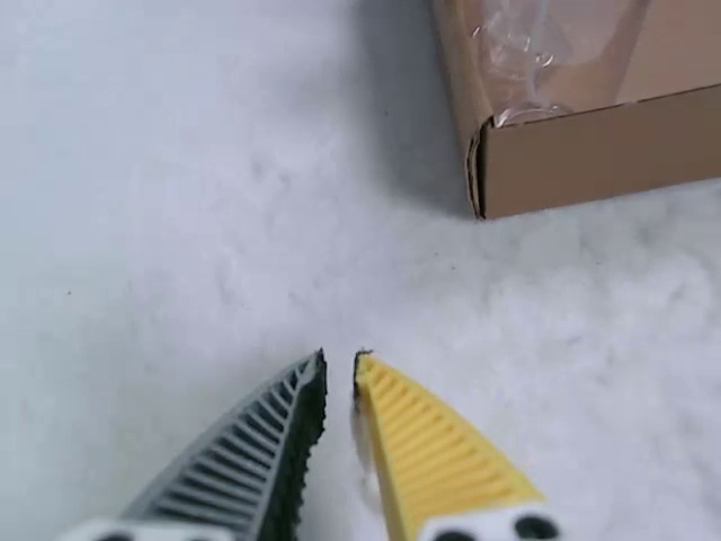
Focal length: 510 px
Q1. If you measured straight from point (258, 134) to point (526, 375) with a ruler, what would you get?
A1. 14.6 centimetres.

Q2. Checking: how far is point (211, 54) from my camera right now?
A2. 24.3 centimetres.

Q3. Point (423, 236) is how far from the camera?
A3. 17.8 centimetres.

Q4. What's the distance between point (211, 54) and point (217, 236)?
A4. 10.0 centimetres.

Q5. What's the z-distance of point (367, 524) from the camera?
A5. 14.9 centimetres.

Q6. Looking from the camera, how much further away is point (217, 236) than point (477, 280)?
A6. 3.5 centimetres.

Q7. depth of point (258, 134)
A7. 21.9 centimetres.

